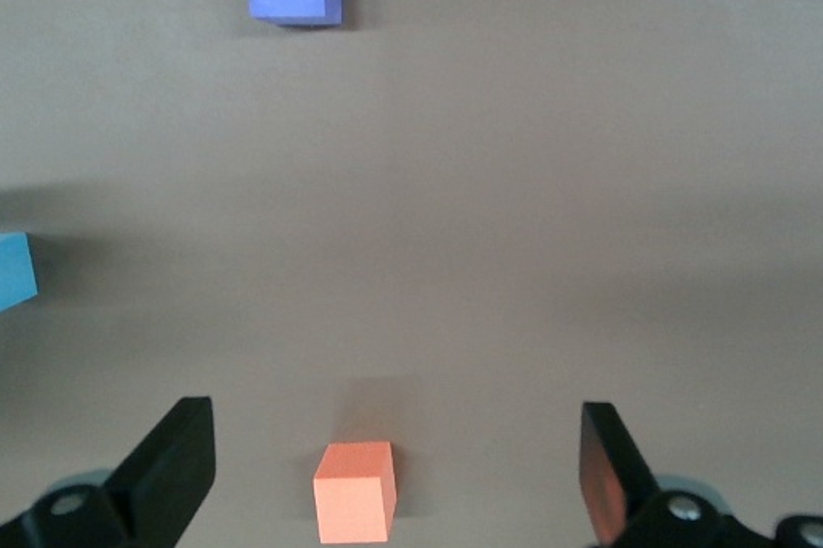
Query: distance left right from fingers to the orange block?
[A] left by 63 mm
[B] right by 63 mm
Result: A
Query: fingertips to the orange block, forward component along the tool axis only?
[A] 197 mm
[B] 350 mm
Result: B
Query: If I want the jaws centered on the orange block vertically in the wrist view, how far up or down do I go?
[A] up by 247 mm
[B] down by 247 mm
Result: B
